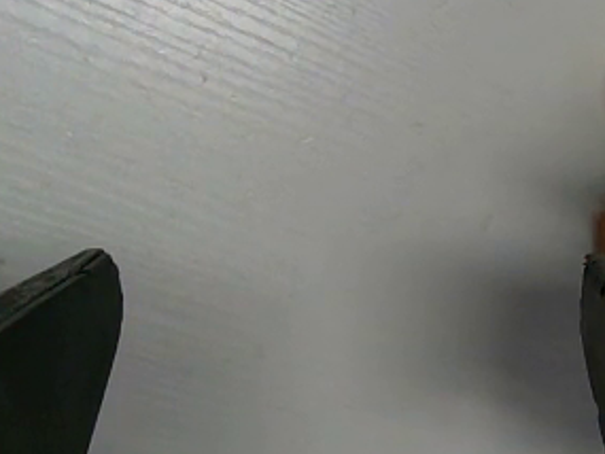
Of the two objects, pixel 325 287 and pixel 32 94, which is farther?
pixel 325 287

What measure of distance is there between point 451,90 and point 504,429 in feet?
0.460

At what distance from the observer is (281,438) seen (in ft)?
0.978

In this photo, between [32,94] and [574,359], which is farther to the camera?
[574,359]

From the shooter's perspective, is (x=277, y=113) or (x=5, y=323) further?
(x=277, y=113)

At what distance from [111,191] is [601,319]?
168 mm

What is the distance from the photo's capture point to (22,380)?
115mm

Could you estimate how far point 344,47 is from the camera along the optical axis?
0.921 ft

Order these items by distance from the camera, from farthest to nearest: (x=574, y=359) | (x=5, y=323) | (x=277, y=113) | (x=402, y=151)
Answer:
(x=574, y=359) → (x=402, y=151) → (x=277, y=113) → (x=5, y=323)

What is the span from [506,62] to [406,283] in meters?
0.091

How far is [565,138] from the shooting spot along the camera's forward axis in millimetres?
324

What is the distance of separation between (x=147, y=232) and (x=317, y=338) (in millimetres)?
72

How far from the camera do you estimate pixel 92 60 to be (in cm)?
25.1

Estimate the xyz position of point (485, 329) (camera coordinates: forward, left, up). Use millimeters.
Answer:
(324, -72, -40)

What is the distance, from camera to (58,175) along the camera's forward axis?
0.831 feet

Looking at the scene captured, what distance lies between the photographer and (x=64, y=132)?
0.252 metres

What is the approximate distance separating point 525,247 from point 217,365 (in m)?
0.129

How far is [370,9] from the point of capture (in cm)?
28.2

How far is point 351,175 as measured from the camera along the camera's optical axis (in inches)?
11.42

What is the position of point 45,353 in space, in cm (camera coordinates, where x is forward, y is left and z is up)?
(12.3, 3.6, -1.8)

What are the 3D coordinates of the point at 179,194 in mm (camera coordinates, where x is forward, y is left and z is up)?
(268, 38, 11)

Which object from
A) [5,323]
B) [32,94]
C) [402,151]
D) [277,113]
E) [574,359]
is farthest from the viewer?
[574,359]

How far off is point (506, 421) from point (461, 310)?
0.055m
